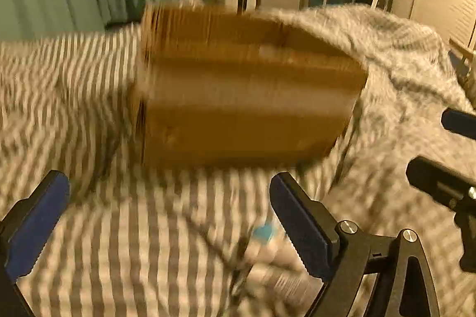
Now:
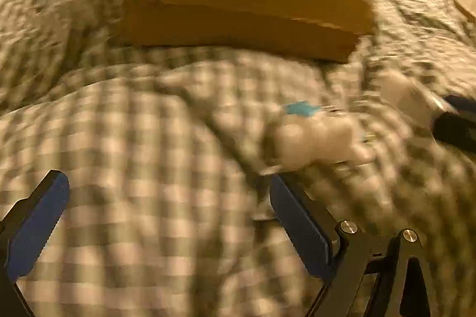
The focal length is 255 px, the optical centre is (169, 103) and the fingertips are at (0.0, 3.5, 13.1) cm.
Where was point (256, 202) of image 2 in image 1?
[232, 283]
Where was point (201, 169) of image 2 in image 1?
[197, 266]
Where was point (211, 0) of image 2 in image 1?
[208, 145]
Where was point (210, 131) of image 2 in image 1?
[204, 240]
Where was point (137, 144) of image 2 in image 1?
[156, 255]
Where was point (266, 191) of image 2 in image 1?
[240, 277]
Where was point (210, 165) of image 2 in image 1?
[203, 262]
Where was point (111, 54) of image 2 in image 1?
[133, 171]
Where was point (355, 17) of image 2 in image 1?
[331, 129]
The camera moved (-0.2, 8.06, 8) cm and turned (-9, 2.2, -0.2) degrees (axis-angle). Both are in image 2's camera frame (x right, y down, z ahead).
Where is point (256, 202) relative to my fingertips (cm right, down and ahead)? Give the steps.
Same point in image 1: (232, 283)
Lens distortion: too large to triangulate
Depth by eye ≈ 14.4 cm
Right of the camera ≈ 5.5 cm
Down from the camera ≈ 6.2 cm
Offset = (right, down, depth) − fingertips = (5.5, 6.2, 14.4) − (0.0, 3.5, 13.1) = (5.5, 2.7, 1.3) cm
Would closing now pinch that exact spot? no
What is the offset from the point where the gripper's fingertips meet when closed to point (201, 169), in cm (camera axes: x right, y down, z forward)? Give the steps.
Same point in image 1: (197, 266)
Lens distortion: too large to triangulate
Depth by eye ≈ 14.2 cm
Right of the camera ≈ 1.9 cm
Down from the camera ≈ 3.8 cm
Offset = (right, down, depth) − fingertips = (1.9, 3.8, 14.2) − (0.0, 3.5, 13.1) = (1.9, 0.3, 1.1) cm
Would closing now pinch that exact spot? maybe
